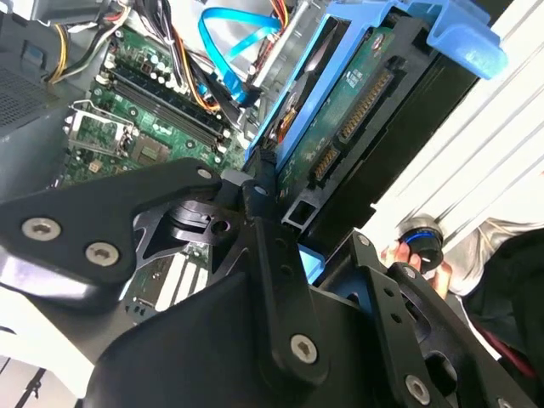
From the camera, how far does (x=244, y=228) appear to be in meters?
0.100

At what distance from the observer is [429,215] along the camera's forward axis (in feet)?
1.596

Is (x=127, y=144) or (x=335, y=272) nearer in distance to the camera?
(x=335, y=272)

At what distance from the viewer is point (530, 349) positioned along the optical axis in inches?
27.57

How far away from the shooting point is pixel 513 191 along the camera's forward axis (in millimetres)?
459

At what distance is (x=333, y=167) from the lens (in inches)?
4.59

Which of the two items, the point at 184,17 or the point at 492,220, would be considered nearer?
the point at 184,17

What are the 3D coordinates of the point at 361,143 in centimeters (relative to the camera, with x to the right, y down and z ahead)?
(3.0, -2.0, 11.1)

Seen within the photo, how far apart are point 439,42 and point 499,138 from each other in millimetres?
413

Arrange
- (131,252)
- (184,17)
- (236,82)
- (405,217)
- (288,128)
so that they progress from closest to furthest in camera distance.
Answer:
(131,252)
(288,128)
(236,82)
(184,17)
(405,217)

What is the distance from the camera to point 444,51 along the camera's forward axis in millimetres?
92

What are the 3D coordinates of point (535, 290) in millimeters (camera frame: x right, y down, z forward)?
(553, 183, 695)

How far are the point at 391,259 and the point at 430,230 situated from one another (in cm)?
6.8

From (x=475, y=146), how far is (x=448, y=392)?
0.420 metres

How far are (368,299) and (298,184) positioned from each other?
1.93 inches

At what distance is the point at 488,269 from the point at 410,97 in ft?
2.828

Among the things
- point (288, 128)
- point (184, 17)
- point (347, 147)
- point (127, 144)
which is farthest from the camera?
point (127, 144)

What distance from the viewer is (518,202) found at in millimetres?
707

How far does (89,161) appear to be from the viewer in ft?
1.417

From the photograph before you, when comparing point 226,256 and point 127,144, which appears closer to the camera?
point 226,256

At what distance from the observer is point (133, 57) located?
1.194 ft

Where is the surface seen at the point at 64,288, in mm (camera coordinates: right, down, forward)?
(-38, 16, 61)

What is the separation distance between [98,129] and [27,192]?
107mm
